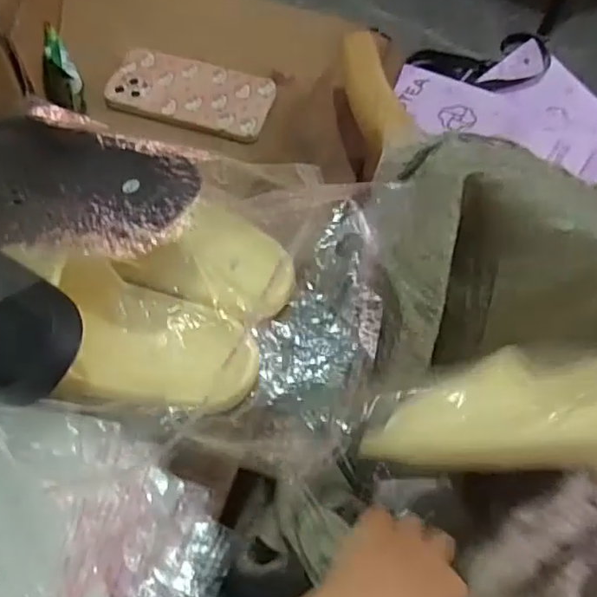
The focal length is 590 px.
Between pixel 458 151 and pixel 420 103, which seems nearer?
pixel 458 151

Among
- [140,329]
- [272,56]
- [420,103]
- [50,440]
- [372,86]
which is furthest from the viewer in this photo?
[420,103]

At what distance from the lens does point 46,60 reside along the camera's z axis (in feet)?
1.789

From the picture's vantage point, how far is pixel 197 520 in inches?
16.12

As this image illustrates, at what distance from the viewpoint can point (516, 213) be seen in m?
0.454

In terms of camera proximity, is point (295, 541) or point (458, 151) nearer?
point (295, 541)

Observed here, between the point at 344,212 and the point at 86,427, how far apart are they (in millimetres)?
222

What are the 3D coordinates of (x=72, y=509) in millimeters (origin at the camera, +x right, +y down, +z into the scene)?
(-145, 136, 363)

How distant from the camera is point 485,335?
52.1 centimetres

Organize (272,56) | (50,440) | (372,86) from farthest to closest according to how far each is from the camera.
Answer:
(272,56)
(372,86)
(50,440)

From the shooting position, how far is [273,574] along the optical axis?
0.400 meters

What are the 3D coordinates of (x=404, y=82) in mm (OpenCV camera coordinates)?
(129, -263, 761)

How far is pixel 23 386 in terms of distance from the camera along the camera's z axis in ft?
1.180

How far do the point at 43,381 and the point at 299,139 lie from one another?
339mm

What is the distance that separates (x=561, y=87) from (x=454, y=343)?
0.430 m

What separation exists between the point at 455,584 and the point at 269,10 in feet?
2.010

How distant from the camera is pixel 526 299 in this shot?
48.4 cm

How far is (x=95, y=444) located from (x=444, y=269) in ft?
0.943

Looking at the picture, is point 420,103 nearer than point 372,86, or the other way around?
point 372,86

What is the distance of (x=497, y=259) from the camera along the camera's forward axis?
48.3 centimetres

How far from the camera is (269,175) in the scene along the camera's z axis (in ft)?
1.277

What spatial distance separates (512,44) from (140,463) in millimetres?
723

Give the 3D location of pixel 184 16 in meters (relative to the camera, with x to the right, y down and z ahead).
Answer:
(-0.128, -0.312, 0.681)
